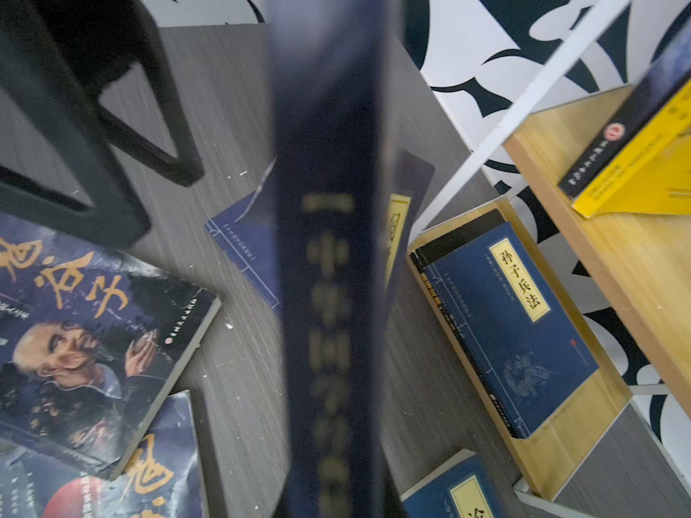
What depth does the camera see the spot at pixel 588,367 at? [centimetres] 31.6
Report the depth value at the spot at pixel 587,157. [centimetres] 16.6
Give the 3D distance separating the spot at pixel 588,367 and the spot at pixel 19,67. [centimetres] 45.4
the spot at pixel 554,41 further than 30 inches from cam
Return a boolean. false
